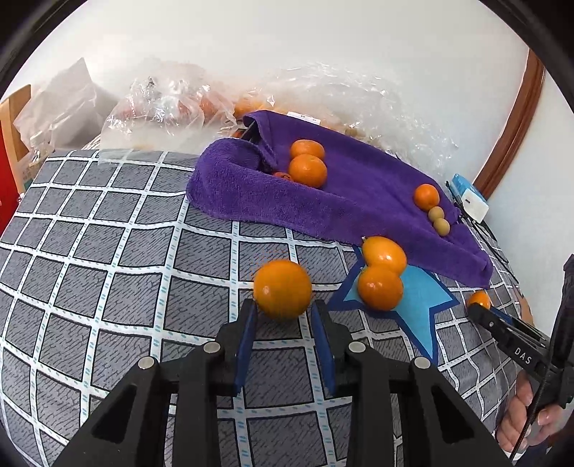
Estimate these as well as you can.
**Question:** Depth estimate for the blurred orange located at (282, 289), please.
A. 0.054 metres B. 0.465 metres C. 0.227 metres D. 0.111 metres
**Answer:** D

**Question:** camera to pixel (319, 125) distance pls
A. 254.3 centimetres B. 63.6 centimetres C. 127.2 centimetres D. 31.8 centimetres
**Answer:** D

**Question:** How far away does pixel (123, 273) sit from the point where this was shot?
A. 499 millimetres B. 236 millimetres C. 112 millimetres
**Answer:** C

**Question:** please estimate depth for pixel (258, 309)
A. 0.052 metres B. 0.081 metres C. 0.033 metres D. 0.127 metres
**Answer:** D

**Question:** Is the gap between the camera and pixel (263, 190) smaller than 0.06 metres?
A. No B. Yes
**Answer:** A

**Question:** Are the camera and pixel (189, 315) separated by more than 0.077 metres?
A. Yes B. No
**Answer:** A

